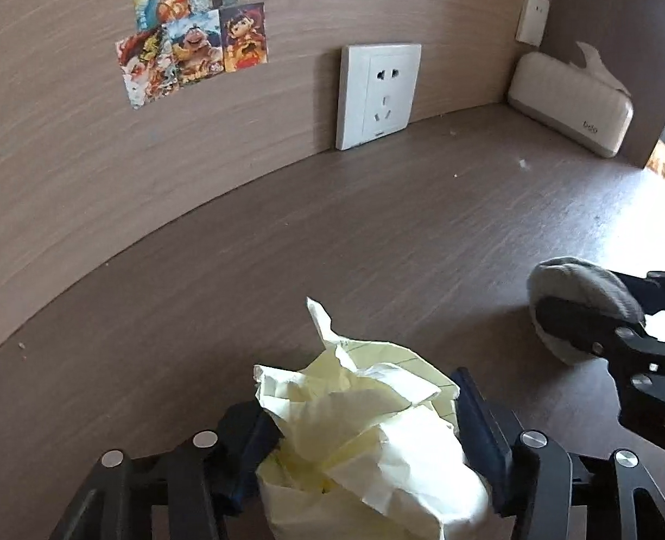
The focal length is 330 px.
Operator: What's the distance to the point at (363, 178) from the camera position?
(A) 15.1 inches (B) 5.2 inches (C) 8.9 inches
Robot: C
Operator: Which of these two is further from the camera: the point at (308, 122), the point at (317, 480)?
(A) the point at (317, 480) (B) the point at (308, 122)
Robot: B
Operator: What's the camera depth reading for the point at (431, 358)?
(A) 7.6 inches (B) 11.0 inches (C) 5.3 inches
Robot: C
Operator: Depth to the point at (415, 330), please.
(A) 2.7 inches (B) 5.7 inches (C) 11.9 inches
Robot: B
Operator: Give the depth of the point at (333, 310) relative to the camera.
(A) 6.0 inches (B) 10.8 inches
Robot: A
